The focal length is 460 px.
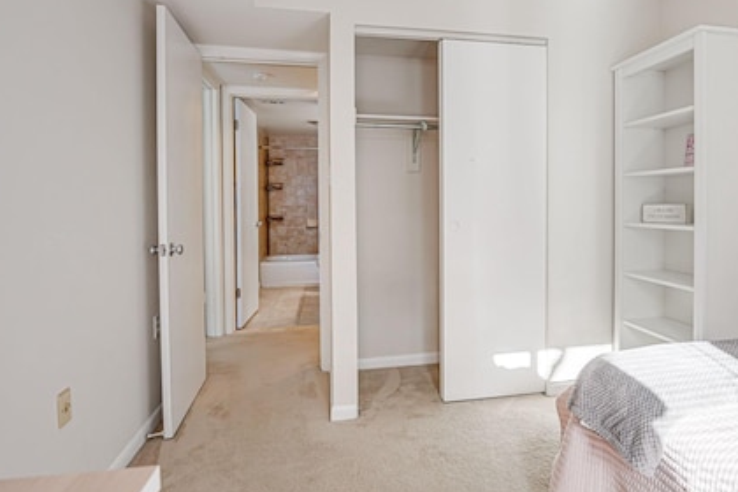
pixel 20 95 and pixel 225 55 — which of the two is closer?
pixel 20 95

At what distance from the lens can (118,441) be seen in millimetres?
2157

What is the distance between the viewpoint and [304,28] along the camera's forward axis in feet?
8.53

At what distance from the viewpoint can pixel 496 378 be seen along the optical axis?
2.68 m

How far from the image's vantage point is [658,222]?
2.35 metres

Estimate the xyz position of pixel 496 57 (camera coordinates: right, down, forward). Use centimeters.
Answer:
(75, -111, 250)

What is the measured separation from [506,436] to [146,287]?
194 cm

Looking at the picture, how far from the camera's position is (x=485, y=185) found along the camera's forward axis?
2576 mm

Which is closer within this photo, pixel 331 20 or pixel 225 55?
pixel 331 20

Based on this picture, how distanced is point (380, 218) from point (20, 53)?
2.22 meters

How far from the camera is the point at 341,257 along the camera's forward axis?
2.49 metres

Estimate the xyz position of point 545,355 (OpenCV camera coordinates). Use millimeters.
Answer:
(1083, 656, 2690)

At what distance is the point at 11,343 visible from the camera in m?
1.43

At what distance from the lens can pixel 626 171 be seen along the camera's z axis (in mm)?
2511

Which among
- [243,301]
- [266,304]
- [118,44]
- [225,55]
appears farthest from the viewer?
[266,304]

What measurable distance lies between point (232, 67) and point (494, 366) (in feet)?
9.00

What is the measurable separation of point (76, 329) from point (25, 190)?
556 millimetres

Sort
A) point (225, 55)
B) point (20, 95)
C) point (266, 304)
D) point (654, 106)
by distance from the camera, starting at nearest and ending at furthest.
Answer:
1. point (20, 95)
2. point (654, 106)
3. point (225, 55)
4. point (266, 304)

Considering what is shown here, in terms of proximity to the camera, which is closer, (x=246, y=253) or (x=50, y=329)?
(x=50, y=329)

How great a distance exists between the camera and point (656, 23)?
2.55 m

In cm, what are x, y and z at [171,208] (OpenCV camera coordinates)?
(-93, -20, 234)

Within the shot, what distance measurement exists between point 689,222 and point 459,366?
1519 millimetres

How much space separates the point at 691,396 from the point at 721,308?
1.11 metres
